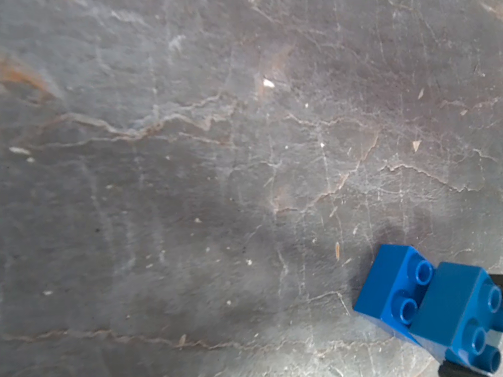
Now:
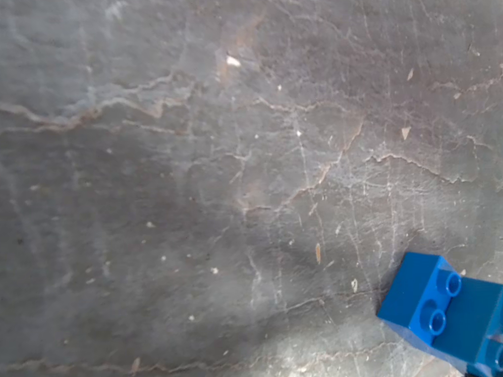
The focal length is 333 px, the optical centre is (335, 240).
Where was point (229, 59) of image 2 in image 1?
[265, 82]
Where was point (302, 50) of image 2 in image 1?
[326, 73]
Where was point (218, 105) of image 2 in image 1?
[255, 120]
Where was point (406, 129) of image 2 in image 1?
[416, 142]
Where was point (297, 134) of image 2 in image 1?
[321, 145]
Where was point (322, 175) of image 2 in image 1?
[342, 181]
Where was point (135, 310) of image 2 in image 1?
[183, 293]
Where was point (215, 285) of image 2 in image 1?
[249, 275]
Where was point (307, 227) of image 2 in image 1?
[328, 227]
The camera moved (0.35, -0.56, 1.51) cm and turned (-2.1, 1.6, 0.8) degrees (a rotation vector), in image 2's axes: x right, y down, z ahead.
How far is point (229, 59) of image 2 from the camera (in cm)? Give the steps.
Match in image 1: (265, 82)
Lens distortion: small, but non-square pixels can throw off triangulation
Depth by eye ≈ 10.5 cm
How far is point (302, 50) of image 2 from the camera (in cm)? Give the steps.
Match in image 1: (326, 73)
Lens distortion: small, but non-square pixels can throw off triangulation
Depth by eye ≈ 11.9 cm
